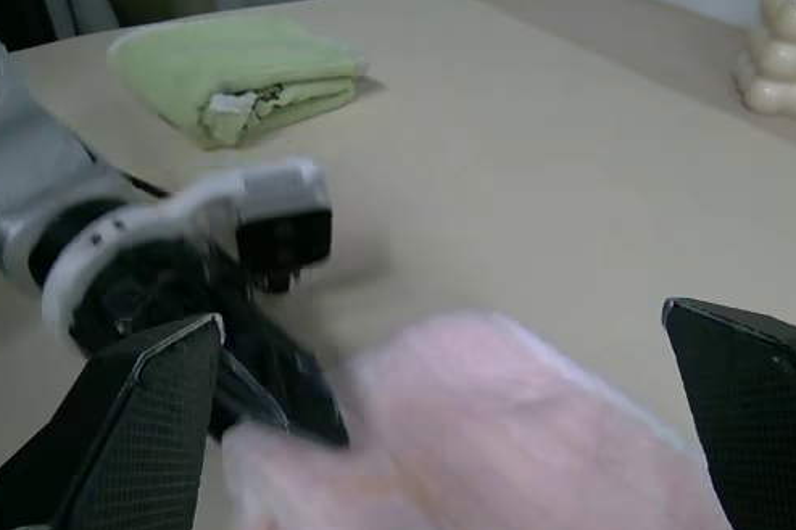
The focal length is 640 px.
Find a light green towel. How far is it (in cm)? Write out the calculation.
Pixel: (226, 78)
Edges: (137, 93), (362, 61)
Size in the image = sqrt((362 - 137)^2 + (93 - 61)^2) = 227 px
Actual size ≈ 16.2 cm
Distance from the camera = focal length * actual size / size in the image = 640 * 16.2 / 227 = 45.7 cm
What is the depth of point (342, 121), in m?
0.465
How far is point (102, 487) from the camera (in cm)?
6.1
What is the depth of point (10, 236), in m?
0.217
